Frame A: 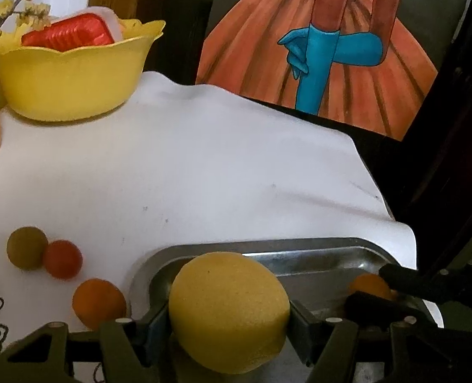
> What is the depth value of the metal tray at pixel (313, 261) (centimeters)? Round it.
22 centimetres
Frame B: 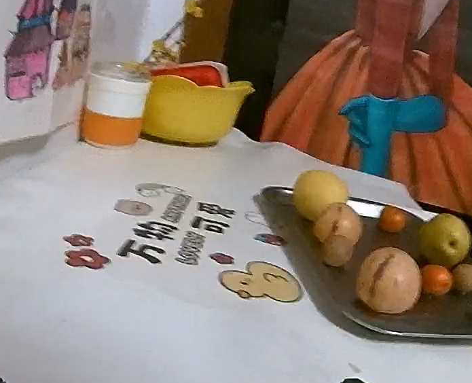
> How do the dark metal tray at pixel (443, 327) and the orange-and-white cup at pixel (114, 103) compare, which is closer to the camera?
the dark metal tray
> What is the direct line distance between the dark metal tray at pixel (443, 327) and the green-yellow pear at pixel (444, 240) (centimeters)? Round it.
13 centimetres
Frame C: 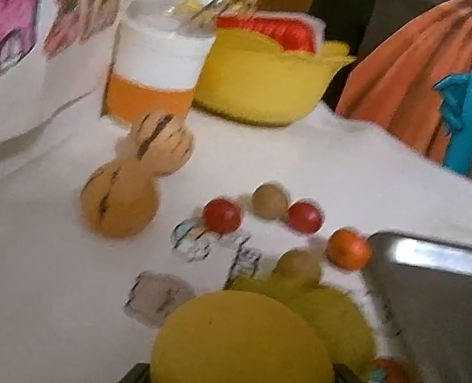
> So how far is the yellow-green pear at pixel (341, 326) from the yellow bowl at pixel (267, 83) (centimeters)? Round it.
33 centimetres
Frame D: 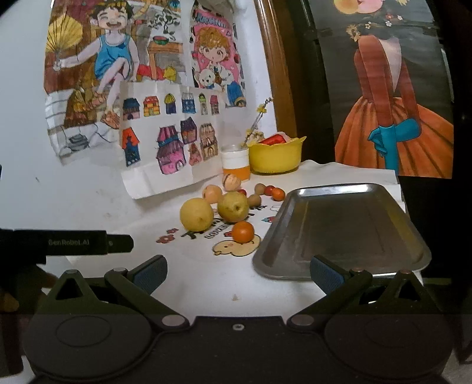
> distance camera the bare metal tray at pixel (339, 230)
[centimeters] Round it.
29 centimetres
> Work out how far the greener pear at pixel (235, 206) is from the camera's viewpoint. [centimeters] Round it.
35 centimetres
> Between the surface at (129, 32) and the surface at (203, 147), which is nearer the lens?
the surface at (129, 32)
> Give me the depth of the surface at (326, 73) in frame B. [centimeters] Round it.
110 centimetres
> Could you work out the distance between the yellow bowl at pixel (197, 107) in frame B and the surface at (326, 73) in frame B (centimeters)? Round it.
49 centimetres
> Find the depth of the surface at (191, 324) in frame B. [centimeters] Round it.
28 centimetres
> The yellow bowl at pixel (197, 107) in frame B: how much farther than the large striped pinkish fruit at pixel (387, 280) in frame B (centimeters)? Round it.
36 centimetres
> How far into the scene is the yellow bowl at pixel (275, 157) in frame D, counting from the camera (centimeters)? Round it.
63 centimetres
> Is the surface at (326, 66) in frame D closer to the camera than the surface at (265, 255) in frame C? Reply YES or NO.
NO
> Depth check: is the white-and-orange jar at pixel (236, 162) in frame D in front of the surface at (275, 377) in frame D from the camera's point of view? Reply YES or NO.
NO
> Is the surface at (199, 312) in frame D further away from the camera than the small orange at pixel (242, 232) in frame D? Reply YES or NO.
NO
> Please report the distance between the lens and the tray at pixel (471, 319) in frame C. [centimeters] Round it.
29 centimetres
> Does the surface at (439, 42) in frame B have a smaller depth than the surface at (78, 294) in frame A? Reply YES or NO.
NO
